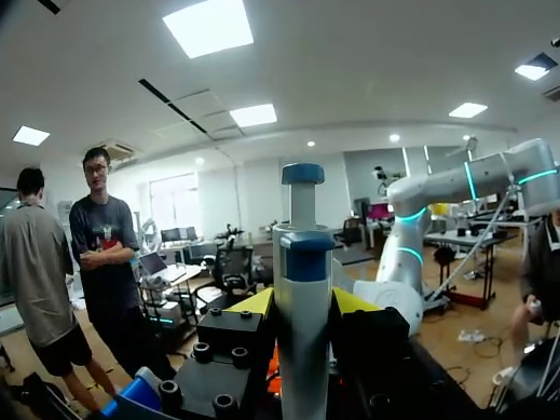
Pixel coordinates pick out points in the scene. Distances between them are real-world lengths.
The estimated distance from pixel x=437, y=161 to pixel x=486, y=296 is 471 centimetres.
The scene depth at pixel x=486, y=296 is 157 centimetres.
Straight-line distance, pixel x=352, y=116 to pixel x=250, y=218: 315 centimetres.
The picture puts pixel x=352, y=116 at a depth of 342 centimetres.
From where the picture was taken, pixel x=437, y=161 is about 510 centimetres away.
